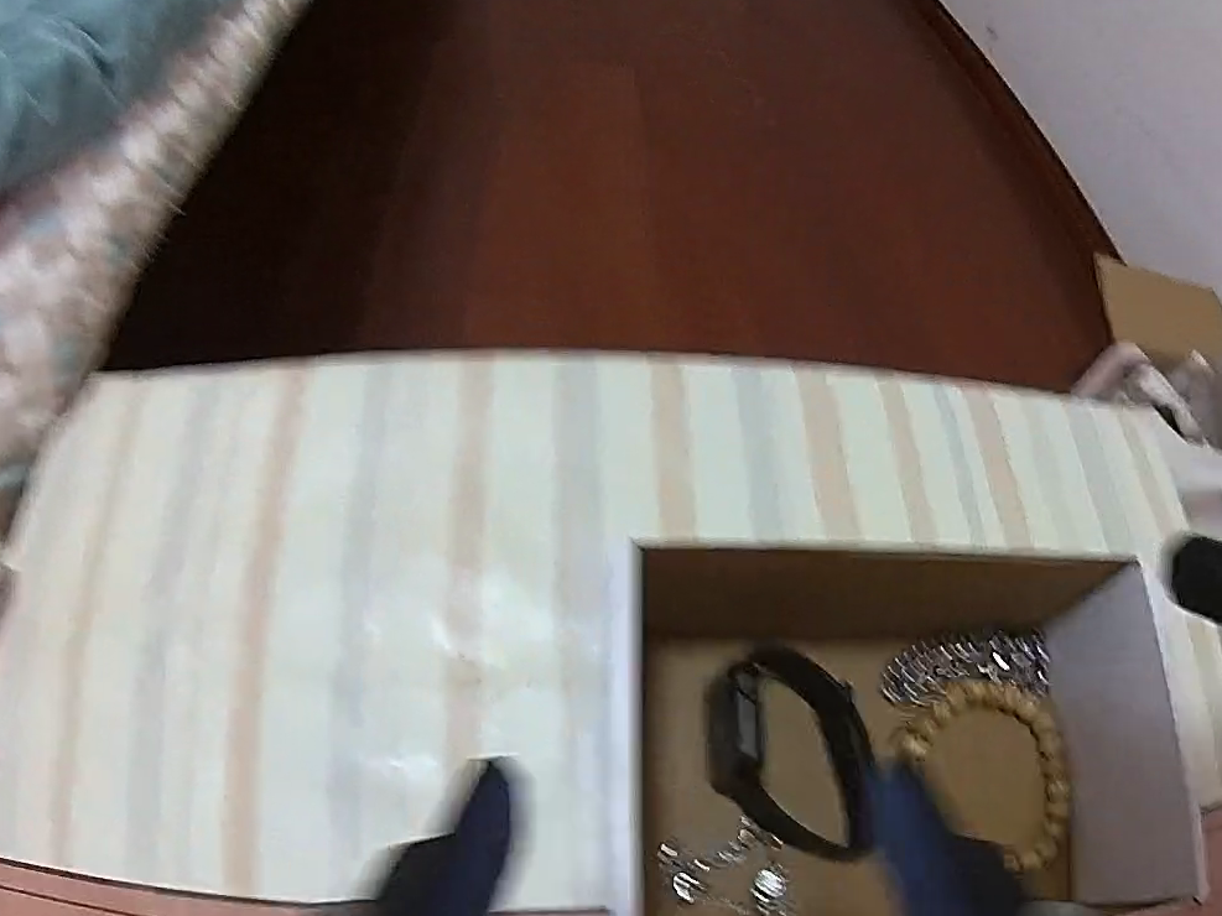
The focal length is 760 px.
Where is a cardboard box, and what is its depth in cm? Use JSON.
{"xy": [690, 610], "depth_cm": 24.6}
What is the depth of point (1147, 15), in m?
0.789
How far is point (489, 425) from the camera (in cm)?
29.9
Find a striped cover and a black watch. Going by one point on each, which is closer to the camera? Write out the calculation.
Striped cover: at (299, 588), depth ≈ 25.9 cm
Black watch: at (738, 739), depth ≈ 22.9 cm
Depths: 22.9 < 25.9
Closer to the camera: black watch
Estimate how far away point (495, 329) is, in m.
0.869
